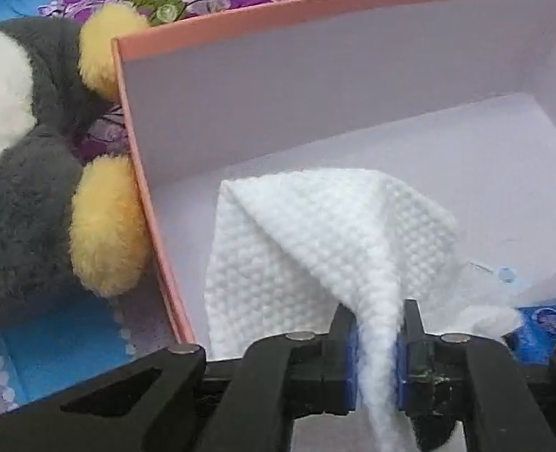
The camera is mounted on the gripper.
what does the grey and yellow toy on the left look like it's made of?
it looks like soft, fuzzy plush fabric.
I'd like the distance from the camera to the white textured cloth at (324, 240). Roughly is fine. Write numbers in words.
fifteen centimetres
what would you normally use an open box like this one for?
it's normally used for storing or carrying things.
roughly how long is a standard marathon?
a marathon is about 42.2 kilometres, or 26.2 miles.
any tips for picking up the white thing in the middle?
pinch a raised fold gently and lift it slowly so it doesn't tear or snag.
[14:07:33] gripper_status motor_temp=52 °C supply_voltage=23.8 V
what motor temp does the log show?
the log shows a motor temp of 52 °C.
